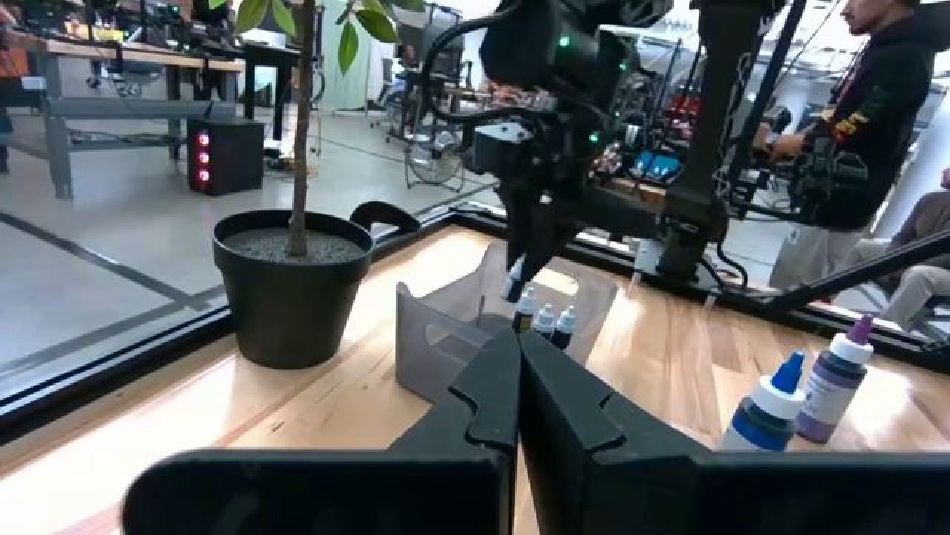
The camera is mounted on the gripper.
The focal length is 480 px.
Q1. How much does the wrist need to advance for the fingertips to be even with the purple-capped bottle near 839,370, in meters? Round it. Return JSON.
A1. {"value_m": 0.26}

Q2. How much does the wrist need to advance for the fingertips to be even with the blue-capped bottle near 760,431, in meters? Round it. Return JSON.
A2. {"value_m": 0.16}

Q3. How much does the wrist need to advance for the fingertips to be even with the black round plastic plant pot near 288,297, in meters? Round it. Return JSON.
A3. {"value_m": 0.22}

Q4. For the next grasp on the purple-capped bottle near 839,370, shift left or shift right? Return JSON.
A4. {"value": "right"}

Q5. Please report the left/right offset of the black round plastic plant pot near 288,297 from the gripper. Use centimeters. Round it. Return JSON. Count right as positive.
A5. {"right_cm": -15}

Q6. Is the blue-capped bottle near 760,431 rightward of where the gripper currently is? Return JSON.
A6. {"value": true}

